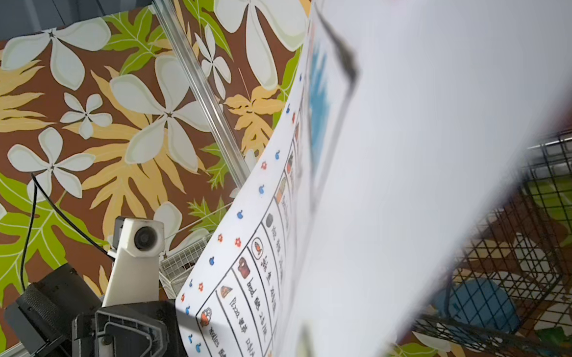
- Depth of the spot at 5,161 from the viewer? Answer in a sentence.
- The spot at 5,161 lies at roughly 62.0 centimeters from the camera.
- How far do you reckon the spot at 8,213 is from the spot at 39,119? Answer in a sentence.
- In the real scene, the spot at 8,213 and the spot at 39,119 are separated by 18.9 centimeters, point to point.
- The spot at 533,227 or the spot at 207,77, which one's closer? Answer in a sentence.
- Of the spot at 207,77 and the spot at 533,227, the shallower in depth is the spot at 533,227.
